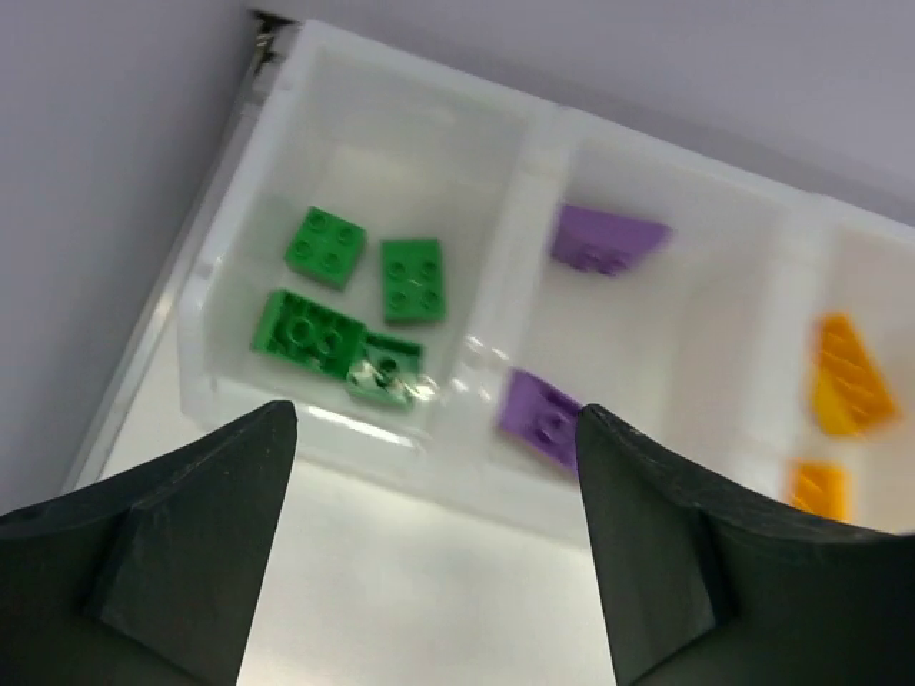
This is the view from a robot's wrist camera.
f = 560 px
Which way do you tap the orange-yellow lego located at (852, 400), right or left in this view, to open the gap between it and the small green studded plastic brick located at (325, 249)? Right
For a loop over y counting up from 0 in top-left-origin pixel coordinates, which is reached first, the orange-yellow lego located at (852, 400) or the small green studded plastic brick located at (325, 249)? The small green studded plastic brick
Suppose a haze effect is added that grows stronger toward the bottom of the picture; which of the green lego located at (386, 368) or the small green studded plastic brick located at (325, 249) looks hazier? The green lego
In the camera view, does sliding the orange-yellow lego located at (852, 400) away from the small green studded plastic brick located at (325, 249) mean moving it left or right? Right
